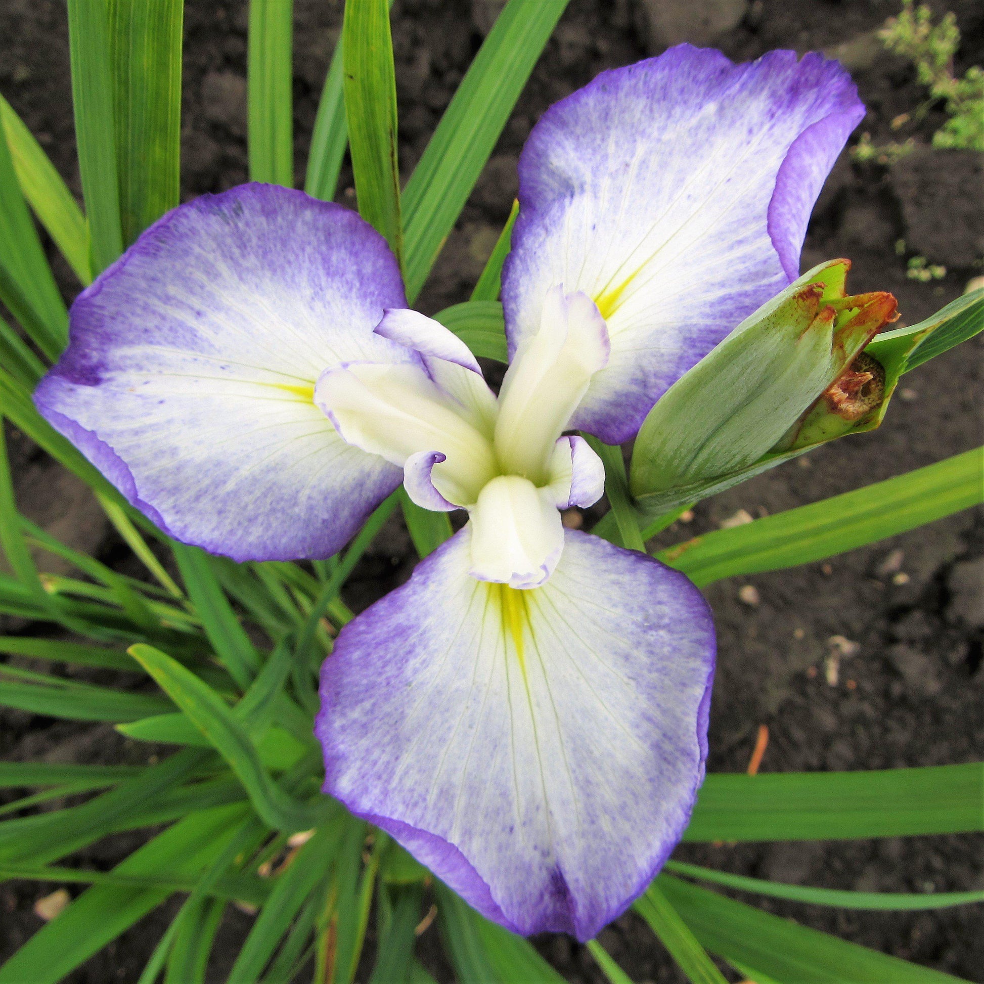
Q1. What's the length of the vector from the green bud sheath seen at (761, 388) to the japanese iris flower seen at (387, 397) (inches)?
A1. 2.5

Q2. Let's figure out how wide the japanese iris flower is. I need it in inches.
A2. 5.1

Q3. Find the distance between the green bud sheath and the camera. I need it in inches.
A3. 5.1

